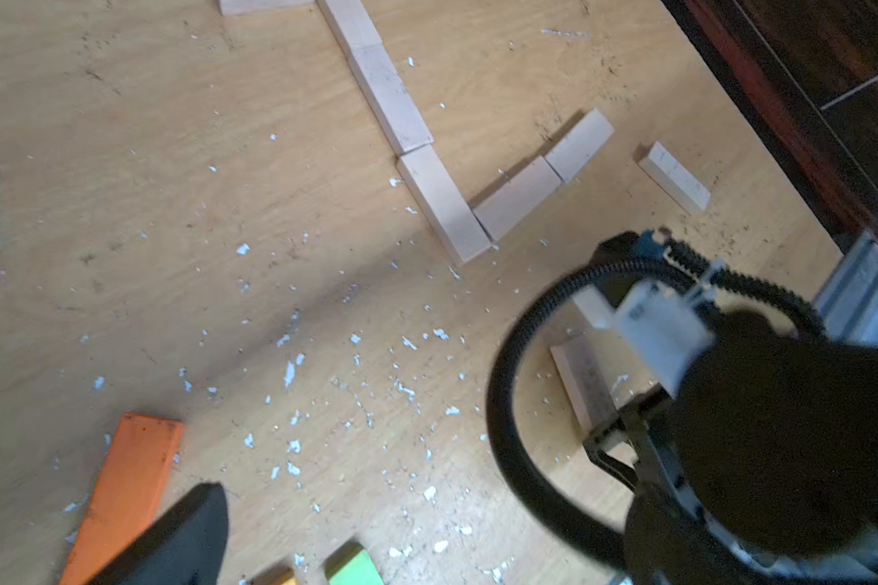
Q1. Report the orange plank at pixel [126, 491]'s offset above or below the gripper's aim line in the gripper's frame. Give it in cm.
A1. Down by 10.5 centimeters

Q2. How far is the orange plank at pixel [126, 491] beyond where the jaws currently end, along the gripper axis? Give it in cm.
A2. 8.0 centimeters

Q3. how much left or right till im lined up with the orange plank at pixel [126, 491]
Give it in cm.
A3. Left by 14.6 centimeters

